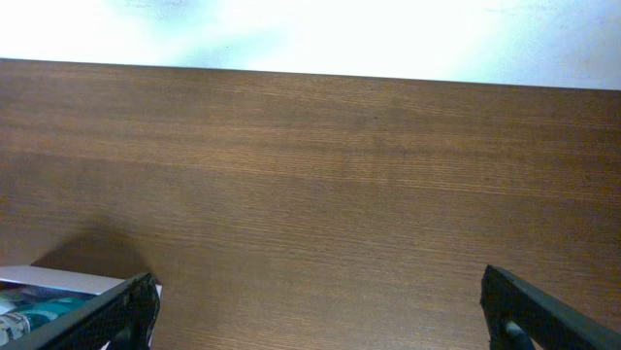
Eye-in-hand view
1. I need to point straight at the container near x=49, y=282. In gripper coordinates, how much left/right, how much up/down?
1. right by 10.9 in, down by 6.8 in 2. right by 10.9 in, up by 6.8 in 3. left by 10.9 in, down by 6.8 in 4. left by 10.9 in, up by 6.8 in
3
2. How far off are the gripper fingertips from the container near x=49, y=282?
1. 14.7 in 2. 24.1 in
1
